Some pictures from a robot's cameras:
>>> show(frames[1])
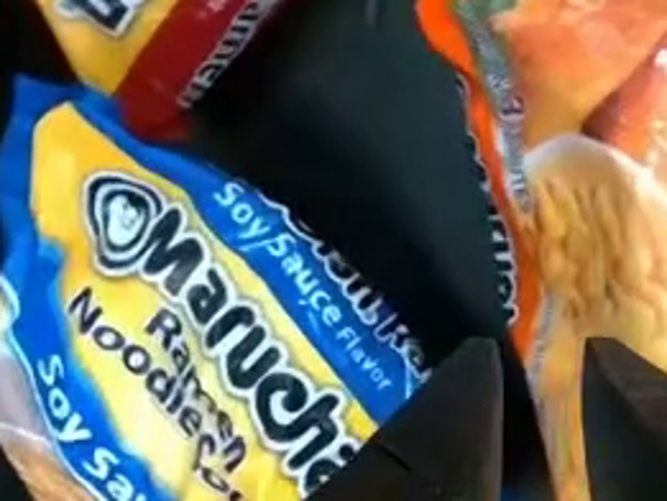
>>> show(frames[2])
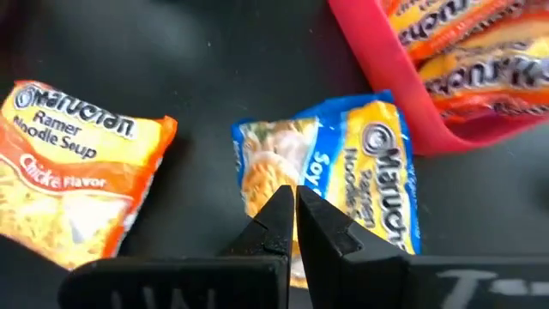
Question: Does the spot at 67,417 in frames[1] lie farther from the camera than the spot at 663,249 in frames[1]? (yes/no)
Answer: yes

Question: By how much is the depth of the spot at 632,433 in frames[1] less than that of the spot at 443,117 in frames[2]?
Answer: 10.0 cm

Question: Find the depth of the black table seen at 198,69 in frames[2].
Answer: about 22.9 cm

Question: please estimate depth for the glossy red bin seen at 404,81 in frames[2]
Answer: about 16.3 cm

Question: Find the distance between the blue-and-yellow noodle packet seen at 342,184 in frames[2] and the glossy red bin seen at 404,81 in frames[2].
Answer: about 7.1 cm

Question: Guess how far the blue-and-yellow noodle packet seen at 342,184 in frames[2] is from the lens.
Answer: about 17.2 cm

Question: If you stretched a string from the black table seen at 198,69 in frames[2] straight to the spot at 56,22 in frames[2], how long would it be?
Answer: about 13.8 cm

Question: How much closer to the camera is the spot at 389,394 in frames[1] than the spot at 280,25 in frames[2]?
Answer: 7.8 cm

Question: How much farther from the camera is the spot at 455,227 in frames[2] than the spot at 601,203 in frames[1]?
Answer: 6.2 cm

